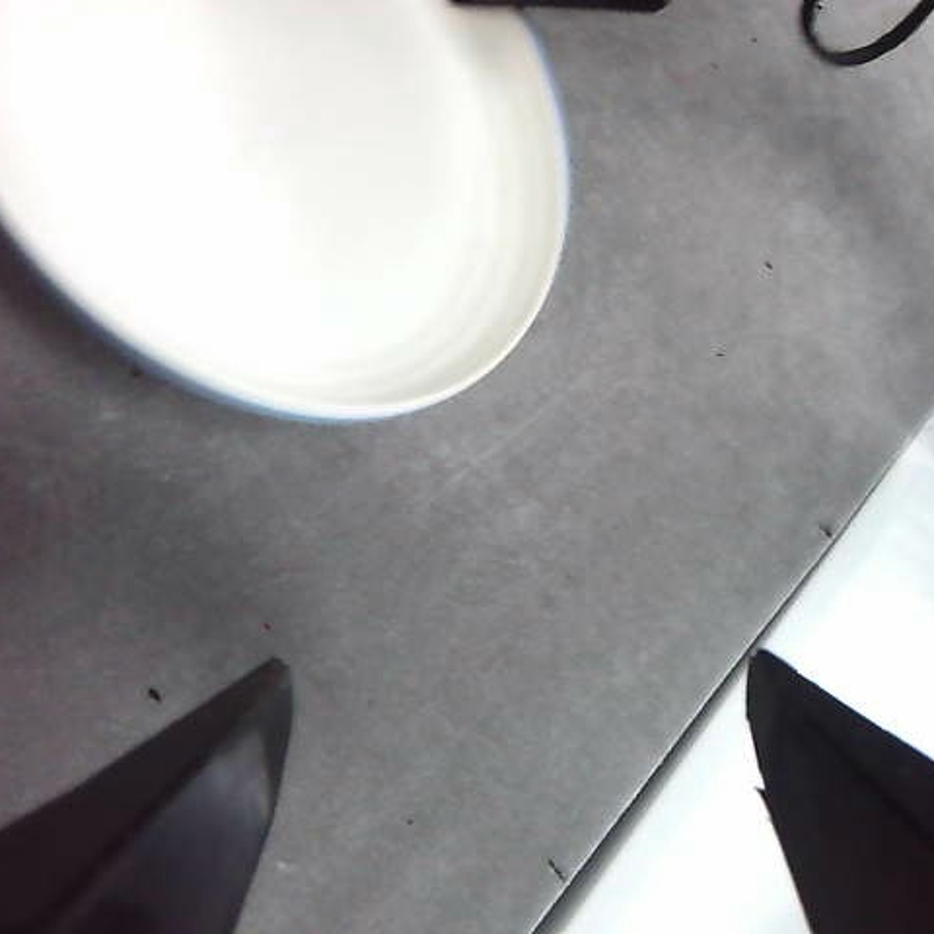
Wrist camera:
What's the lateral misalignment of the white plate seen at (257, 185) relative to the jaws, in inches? 3.9 inches to the left to line up with the white plate seen at (257, 185).
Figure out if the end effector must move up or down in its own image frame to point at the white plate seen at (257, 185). Nudge it up.
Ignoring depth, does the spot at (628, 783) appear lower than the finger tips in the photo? Yes.
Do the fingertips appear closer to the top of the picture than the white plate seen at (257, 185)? No.
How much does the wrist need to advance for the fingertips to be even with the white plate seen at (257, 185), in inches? About 9.4 inches.
